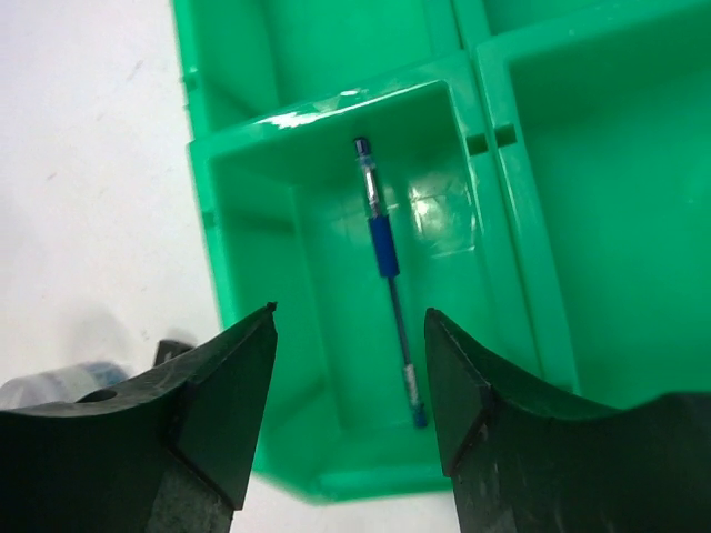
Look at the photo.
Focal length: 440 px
Relative to the gripper, how far over to the left or right is the tray near (x=206, y=212)?
Left: 6.1cm
Determine the left-right offset of the blue pen near (x=382, y=242) from the fingertips.
Right: 1.4cm
Could you estimate how far the tray near (x=206, y=212) is from the camera?
Approximately 18.1cm
